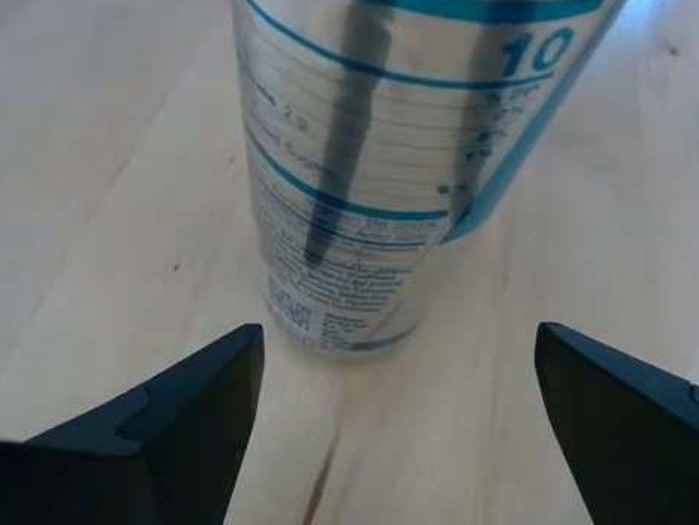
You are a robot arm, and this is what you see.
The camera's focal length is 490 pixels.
From the end effector fingertips to the can at x=409, y=77 it is 6 cm.
